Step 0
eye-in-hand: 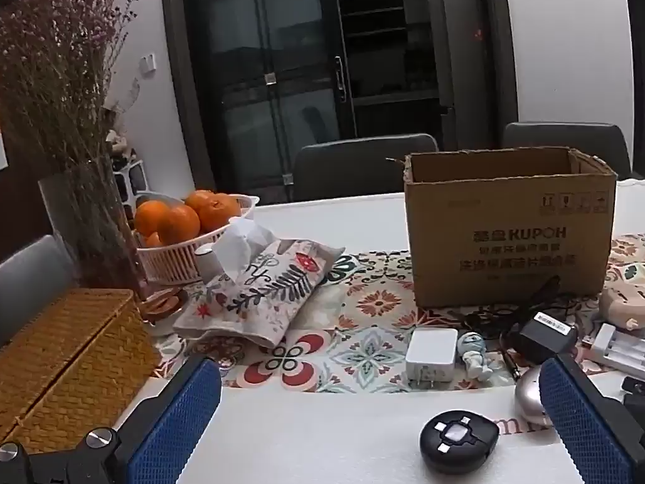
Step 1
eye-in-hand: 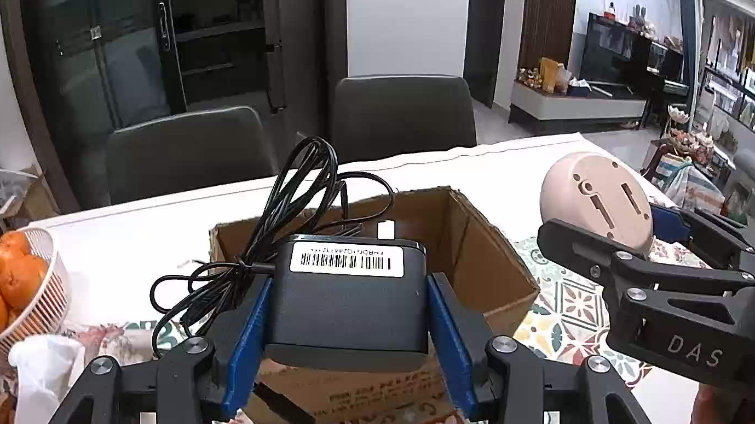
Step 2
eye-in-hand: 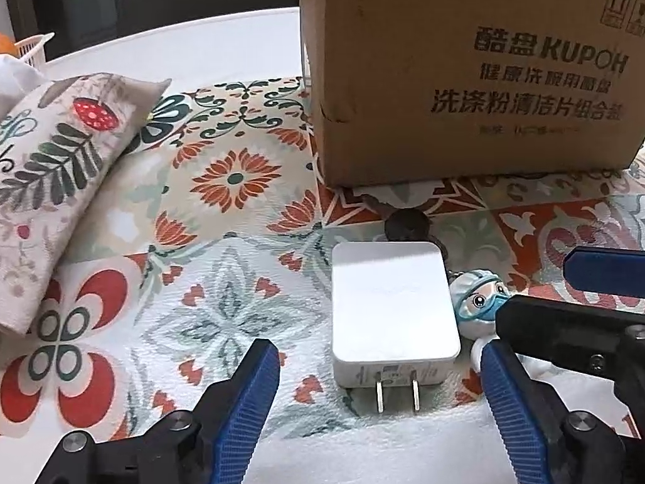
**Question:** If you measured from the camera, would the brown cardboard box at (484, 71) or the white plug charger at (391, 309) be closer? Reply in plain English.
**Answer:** The white plug charger is closest.

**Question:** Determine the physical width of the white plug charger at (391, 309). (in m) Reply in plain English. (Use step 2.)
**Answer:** I'd estimate 0.043 m.

